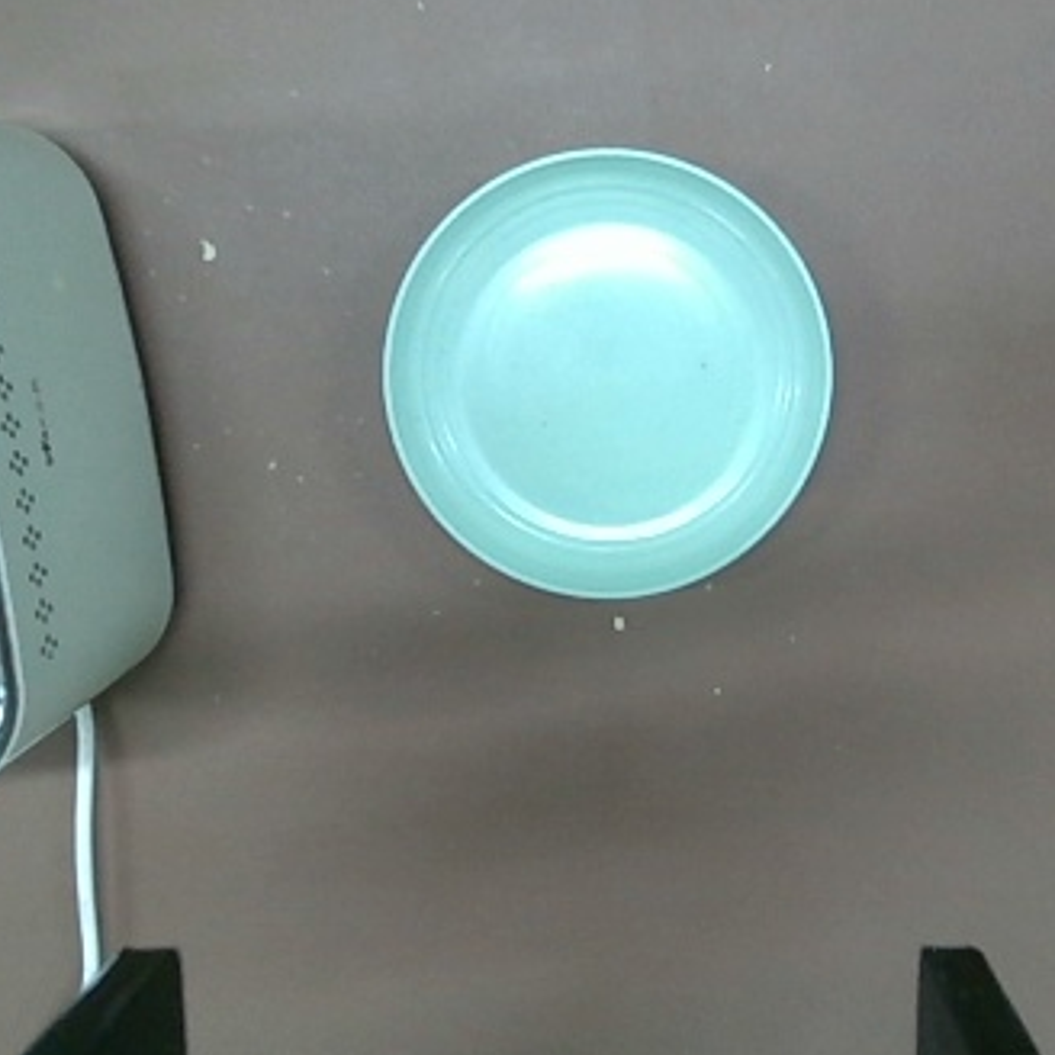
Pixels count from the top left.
Prompt: Can the hand, opened 10 cm, get around the plate at pixel column 606, row 361? Write 1 for yes and 0 for no.
Response: 0

Prompt: depth from camera for the plate at pixel column 606, row 361
Report lengths in cm.
Response: 56.9 cm

